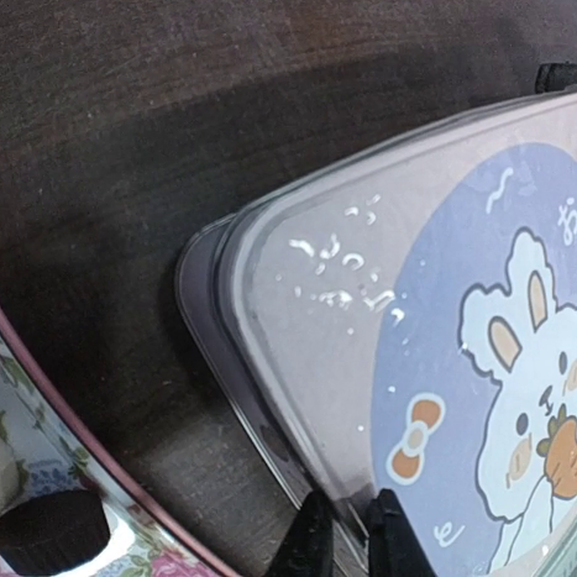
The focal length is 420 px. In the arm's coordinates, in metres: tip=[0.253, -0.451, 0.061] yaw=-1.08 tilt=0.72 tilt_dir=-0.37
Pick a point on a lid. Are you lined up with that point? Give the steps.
Lid: at (429, 304)
Spot straight below the gripper: (350, 508)
Offset right in the picture: about 0.021 m
Offset up in the picture: about 0.050 m
Picture right, in the arm's axes = (cos(yaw), sin(yaw)) = (cos(-1.08), sin(-1.08)) = (0.471, -0.882)
Picture up, in the arm's axes = (-sin(yaw), cos(yaw)) = (0.882, 0.471)
Move = offset right * picture right + offset up * picture up = 0.021 * (0.471, -0.882) + 0.050 * (0.882, 0.471) = (0.054, 0.005) m
Goal = tip + move = (0.253, -0.451) + (0.054, 0.005) = (0.307, -0.446) m
Length of the move = sqrt(0.054^2 + 0.005^2) = 0.054 m
Lined up (within 0.02 m)? 0.054 >= 0.02, so no
